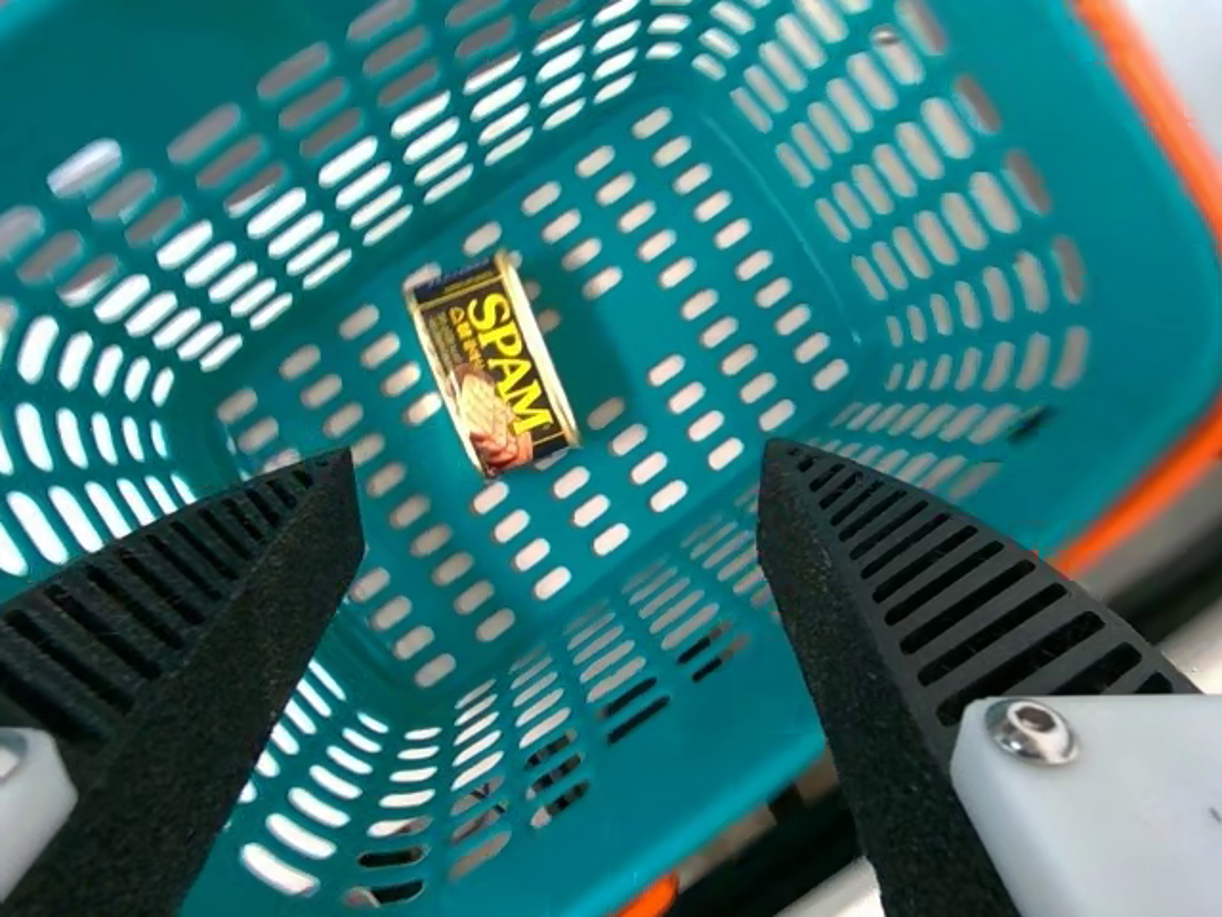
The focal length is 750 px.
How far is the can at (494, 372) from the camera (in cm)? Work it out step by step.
Real size ≈ 9.2 cm
Edge pixels: (455, 272), (529, 462)
Size in the image = √((529 - 455)² + (462 - 272)²) = 204 px
Distance from the camera = focal length · real size / size in the image = 750 · 9.2 / 204 = 33.8 cm
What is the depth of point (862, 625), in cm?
8.9
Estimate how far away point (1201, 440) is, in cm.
19.9
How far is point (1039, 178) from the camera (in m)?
0.258
